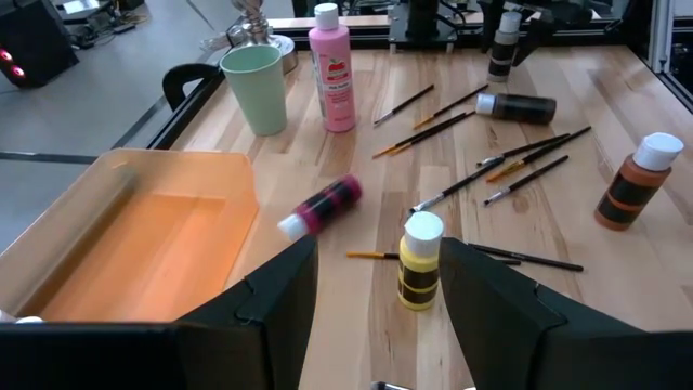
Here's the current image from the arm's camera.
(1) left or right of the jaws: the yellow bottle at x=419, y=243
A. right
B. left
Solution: A
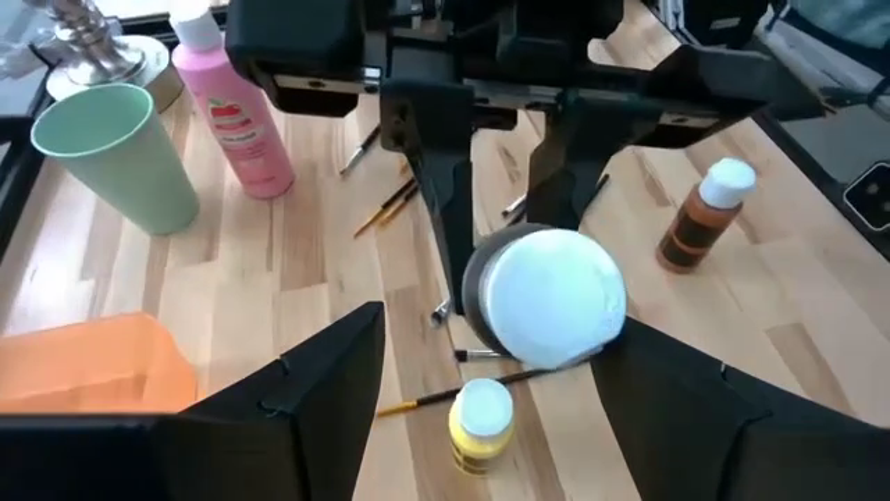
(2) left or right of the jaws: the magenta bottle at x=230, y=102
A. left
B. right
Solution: A
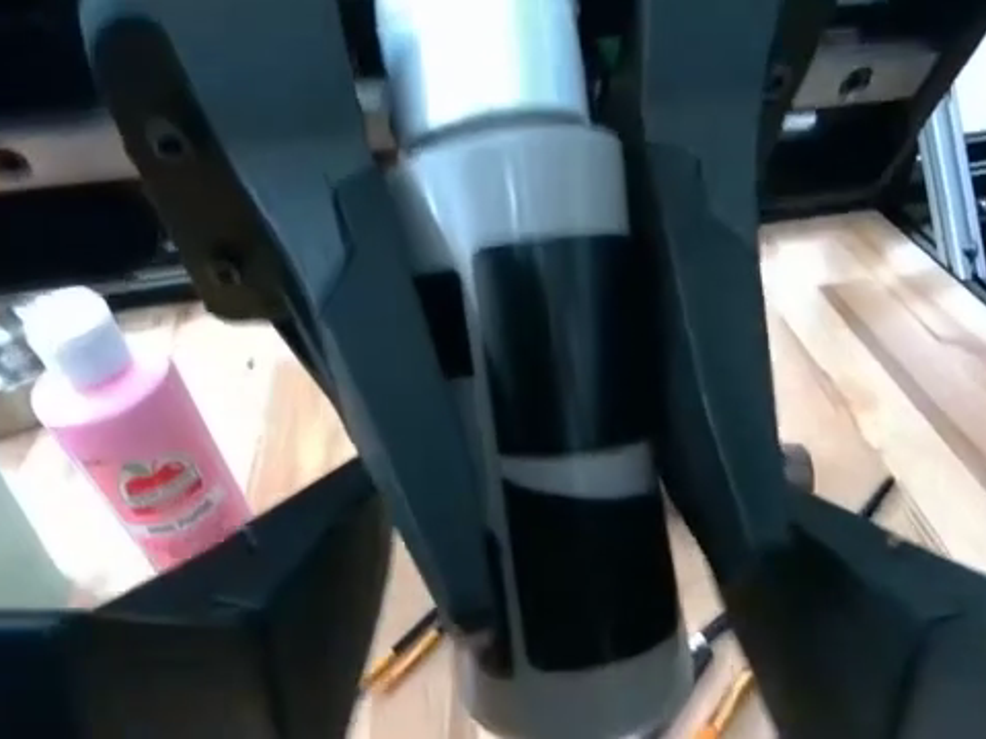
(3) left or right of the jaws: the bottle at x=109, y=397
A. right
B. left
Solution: B
